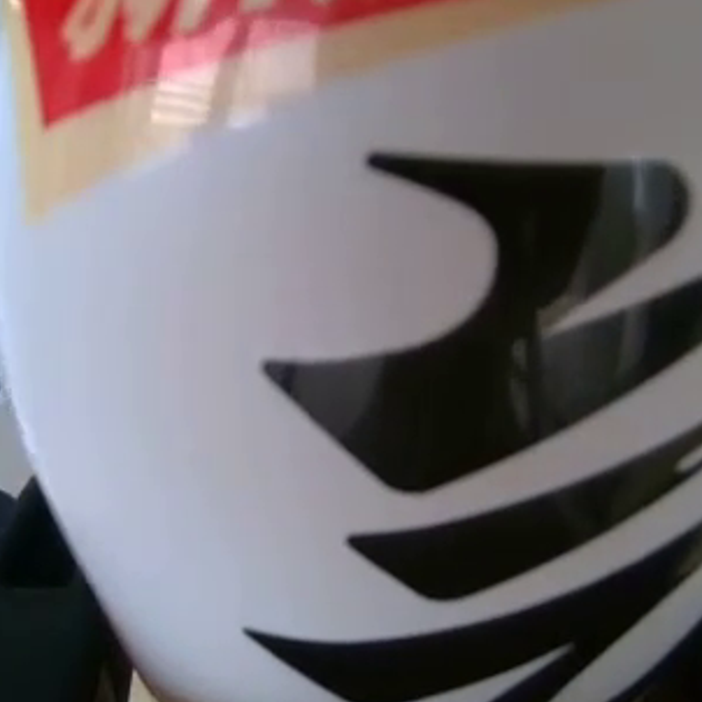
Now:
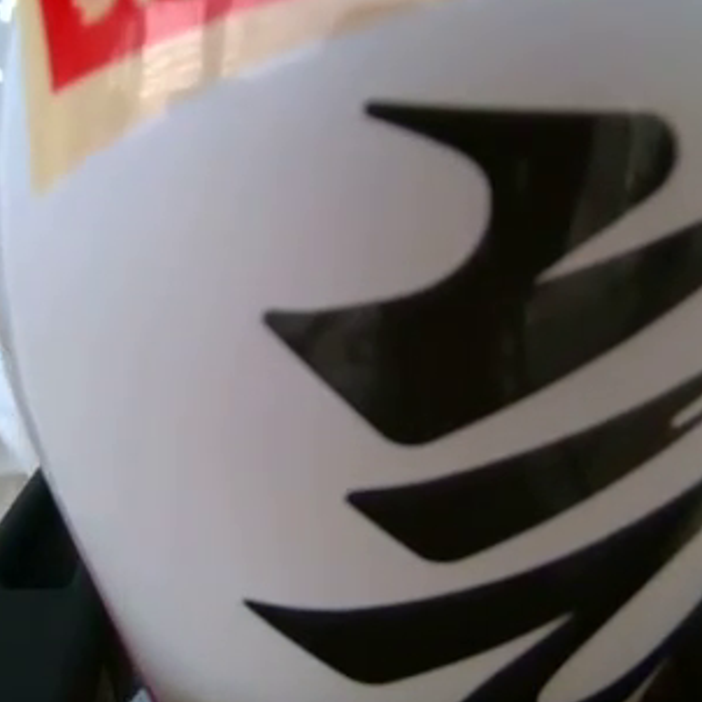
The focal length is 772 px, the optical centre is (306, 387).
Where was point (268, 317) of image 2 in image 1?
moved
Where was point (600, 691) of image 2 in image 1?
on the gripper
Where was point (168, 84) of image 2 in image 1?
moved
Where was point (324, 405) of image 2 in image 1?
moved
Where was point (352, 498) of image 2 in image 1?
moved
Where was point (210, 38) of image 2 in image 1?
moved
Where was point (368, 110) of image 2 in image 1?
moved
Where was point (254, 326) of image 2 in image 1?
moved
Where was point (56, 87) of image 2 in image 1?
moved
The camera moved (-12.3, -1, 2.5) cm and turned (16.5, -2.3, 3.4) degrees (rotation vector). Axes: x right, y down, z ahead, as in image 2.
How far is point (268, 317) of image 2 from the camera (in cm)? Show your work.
Same point in image 1: it moved, so can't triangulate
Estimated depth: about 5.1 cm
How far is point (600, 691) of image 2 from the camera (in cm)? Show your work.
Same point in image 1: it moves with the camera, so can't triangulate
Estimated depth: about 7.1 cm
